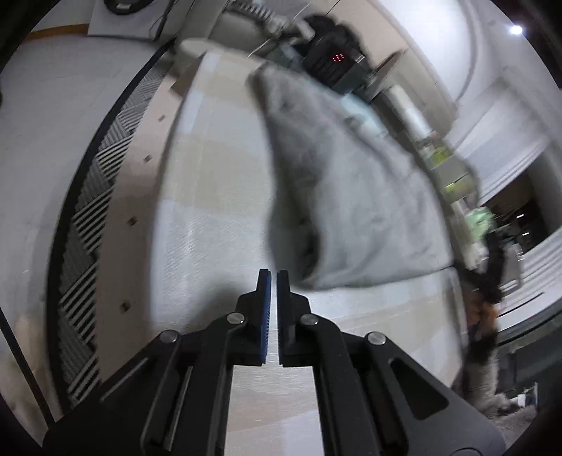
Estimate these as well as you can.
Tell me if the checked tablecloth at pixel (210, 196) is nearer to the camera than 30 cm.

Yes

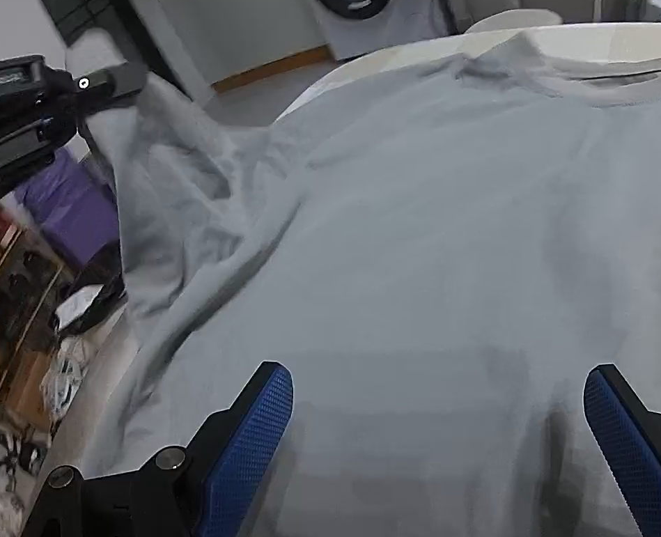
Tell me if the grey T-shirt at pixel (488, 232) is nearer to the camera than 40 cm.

Yes

